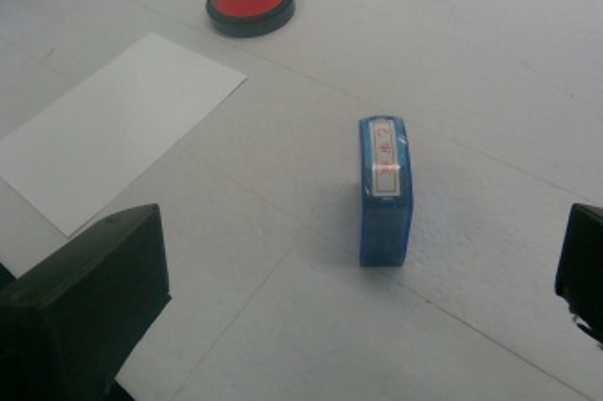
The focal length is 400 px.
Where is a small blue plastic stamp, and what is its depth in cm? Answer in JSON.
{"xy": [385, 169], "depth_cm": 15.1}
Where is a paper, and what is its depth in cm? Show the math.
Pixel: (80, 151)
Endpoints: (24, 197), (190, 51)
Apparent size = sqrt((190 - 24)^2 + (197 - 51)^2) = 221 px
Actual size ≈ 14.7 cm
Depth = focal length * actual size / apparent size = 400 * 14.7 / 221 = 26.6 cm
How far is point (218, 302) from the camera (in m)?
0.189
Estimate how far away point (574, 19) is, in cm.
27.7
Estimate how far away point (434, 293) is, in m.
0.182
